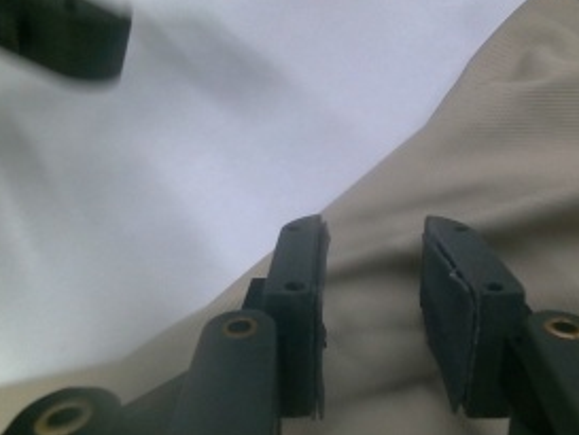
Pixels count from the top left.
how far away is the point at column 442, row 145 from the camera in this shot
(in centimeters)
Roughly 13.7 centimeters.
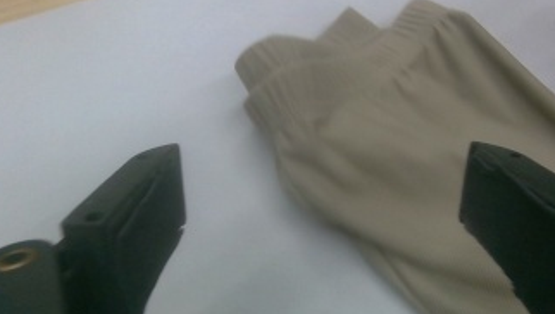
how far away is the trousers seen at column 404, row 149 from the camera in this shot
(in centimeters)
Roughly 17.8 centimeters.
